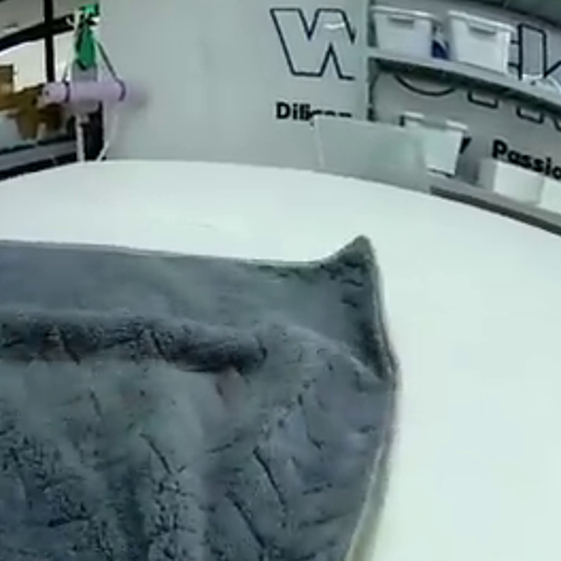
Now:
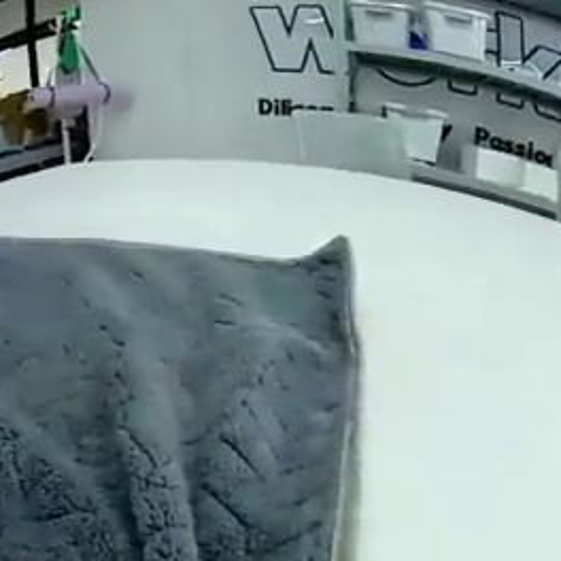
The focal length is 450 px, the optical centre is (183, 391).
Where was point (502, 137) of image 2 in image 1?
[520, 151]
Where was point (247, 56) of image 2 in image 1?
[266, 58]
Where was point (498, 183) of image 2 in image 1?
[515, 198]
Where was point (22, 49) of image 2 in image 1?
[39, 44]
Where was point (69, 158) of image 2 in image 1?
[82, 155]
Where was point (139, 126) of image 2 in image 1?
[154, 125]
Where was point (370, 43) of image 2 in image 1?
[392, 50]
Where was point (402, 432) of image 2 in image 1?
[442, 490]
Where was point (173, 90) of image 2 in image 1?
[190, 90]
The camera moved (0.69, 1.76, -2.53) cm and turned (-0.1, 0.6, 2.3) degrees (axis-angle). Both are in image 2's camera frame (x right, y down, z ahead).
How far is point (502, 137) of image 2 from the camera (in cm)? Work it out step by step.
Match in image 1: (520, 151)
Lens distortion: too large to triangulate
Depth ≈ 167.8 cm
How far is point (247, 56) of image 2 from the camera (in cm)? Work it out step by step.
Match in image 1: (266, 58)
Lens distortion: too large to triangulate
Depth ≈ 203.0 cm
